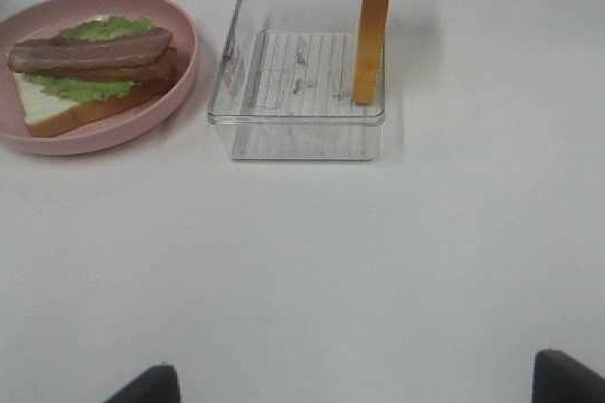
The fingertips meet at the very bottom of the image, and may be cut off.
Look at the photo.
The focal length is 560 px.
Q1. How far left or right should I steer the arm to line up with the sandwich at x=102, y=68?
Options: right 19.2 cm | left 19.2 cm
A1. left 19.2 cm

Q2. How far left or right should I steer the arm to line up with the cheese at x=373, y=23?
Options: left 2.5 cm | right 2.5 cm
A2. right 2.5 cm

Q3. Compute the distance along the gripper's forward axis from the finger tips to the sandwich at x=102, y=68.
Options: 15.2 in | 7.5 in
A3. 15.2 in

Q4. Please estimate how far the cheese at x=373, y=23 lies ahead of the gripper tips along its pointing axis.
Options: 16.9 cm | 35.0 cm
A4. 35.0 cm

